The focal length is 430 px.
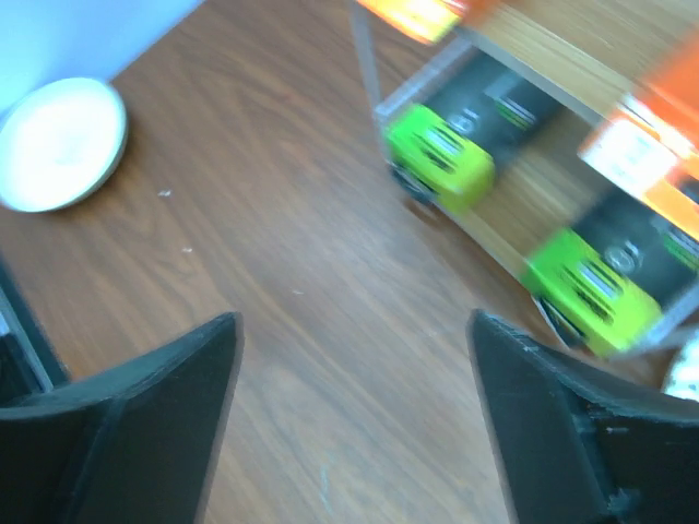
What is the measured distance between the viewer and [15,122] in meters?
0.585

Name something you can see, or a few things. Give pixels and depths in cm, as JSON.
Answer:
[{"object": "green-ended box", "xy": [596, 290], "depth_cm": 34.5}]

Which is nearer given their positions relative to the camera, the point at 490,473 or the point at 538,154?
the point at 490,473

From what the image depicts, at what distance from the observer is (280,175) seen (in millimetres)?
512

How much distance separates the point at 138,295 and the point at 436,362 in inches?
13.78

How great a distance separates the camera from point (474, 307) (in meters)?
0.425

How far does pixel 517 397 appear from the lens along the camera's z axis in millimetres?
107

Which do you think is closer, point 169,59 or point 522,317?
point 522,317

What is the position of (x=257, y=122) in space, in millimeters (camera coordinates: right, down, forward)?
(-128, -184, 541)

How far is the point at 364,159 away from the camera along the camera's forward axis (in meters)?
0.496

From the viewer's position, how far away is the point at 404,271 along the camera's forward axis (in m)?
0.449

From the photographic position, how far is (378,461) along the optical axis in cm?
40.0

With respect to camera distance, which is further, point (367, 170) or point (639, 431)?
point (367, 170)

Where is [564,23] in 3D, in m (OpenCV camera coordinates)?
(0.101, -0.121, 0.209)

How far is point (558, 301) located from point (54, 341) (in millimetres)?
552

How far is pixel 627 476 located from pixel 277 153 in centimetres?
50.8

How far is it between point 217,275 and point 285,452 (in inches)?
8.10

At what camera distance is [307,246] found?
47.8 centimetres
